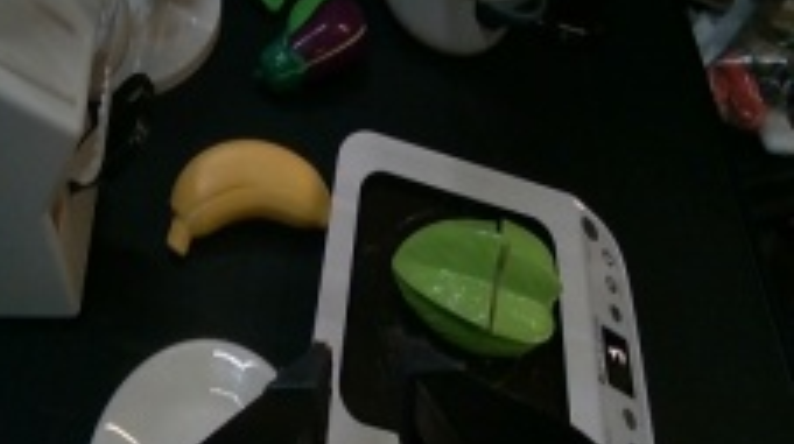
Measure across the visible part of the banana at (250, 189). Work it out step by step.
True span ≈ 7.7 cm
Endpoints: (173, 203), (318, 177)
Span in the image = √((318 − 173)² + (203 − 177)²) = 147 px
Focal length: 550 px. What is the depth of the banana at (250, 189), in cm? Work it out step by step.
Distance = focal length × true span / span in the image = 550 × 7.7 / 147 = 28.8 cm
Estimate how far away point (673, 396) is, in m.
0.312
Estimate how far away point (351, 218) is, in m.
0.289
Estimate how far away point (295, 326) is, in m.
0.284
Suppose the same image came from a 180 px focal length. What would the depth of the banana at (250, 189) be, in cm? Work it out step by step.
Distance = focal length × true span / span in the image = 180 × 7.7 / 147 = 9.4 cm
